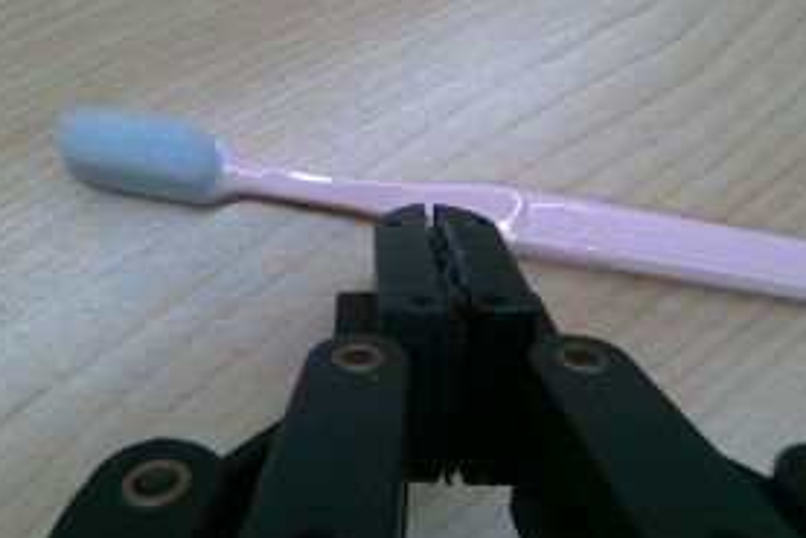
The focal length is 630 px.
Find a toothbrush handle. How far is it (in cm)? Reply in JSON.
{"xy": [583, 231], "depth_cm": 12.6}
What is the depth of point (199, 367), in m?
0.112
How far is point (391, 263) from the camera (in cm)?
8.6
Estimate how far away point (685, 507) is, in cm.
5.2
